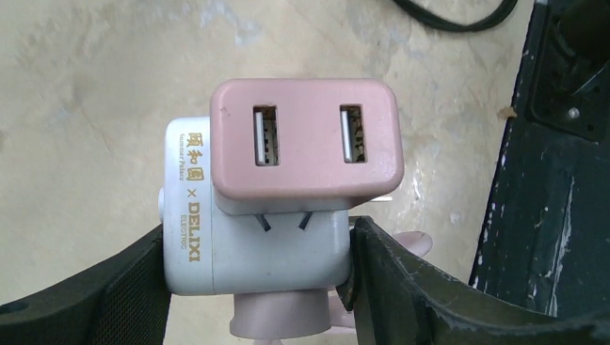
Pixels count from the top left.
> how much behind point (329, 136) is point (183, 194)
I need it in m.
Point (183, 194) is farther by 0.036 m.
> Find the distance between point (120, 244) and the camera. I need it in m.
0.299 m.
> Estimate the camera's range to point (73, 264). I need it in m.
Maybe 0.292 m.
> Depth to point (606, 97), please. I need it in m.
Roughly 0.372 m from the viewpoint.
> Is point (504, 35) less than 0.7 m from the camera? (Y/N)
Y
